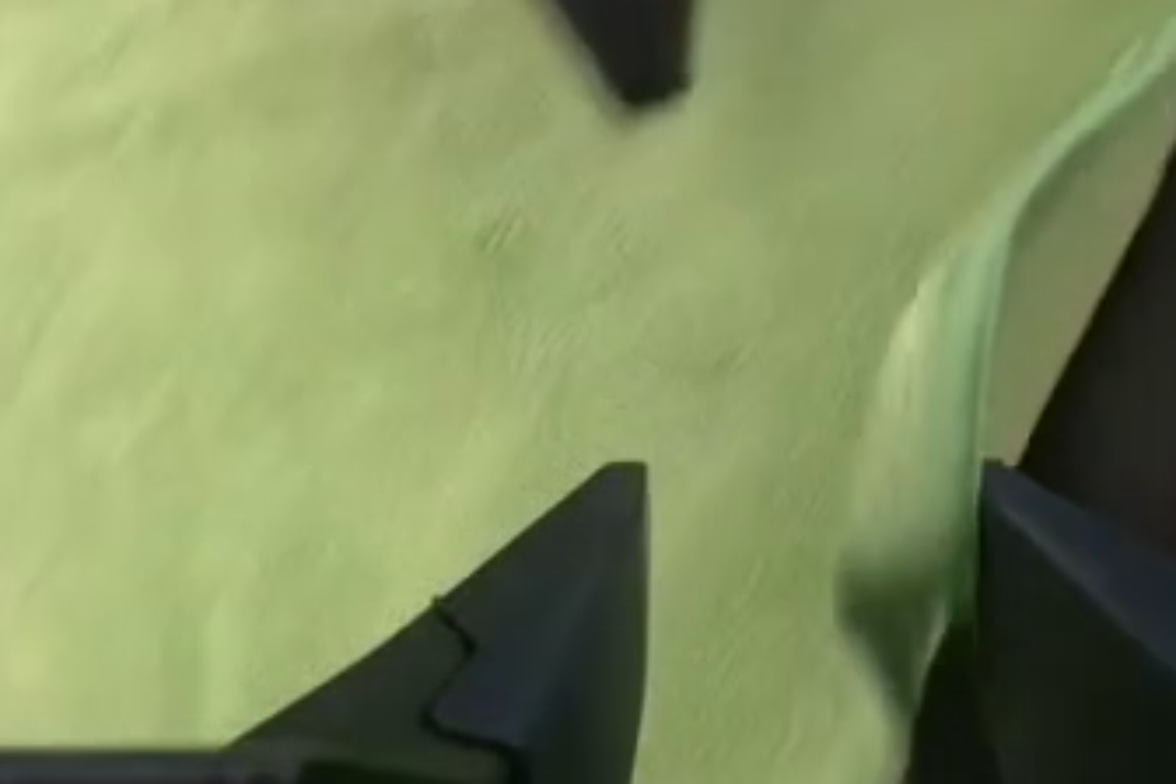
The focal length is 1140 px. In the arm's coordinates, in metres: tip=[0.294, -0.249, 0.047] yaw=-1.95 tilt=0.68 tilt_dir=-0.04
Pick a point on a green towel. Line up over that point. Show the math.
Green towel: at (278, 246)
Where the gripper would land: (876, 561)
Error right in the picture ≈ -0.106 m
Error up in the picture ≈ 0.059 m
Picture right, in the arm's axes = (cos(yaw), sin(yaw)) = (cos(-1.95), sin(-1.95)) = (-0.370, -0.929)
Picture up, in the arm's axes = (-sin(yaw), cos(yaw)) = (0.929, -0.370)
Move = error right × picture right + error up × picture up = -0.106 × (-0.370, -0.929) + 0.059 × (0.929, -0.370) = (0.094, 0.077) m
New position = tip + move = (0.294, -0.249) + (0.094, 0.077) = (0.388, -0.172) m
Length of the move = √(0.094² + 0.077²) = 0.122 m
Lined up already (within 0.02 m)? 0.122 ≥ 0.02, so no
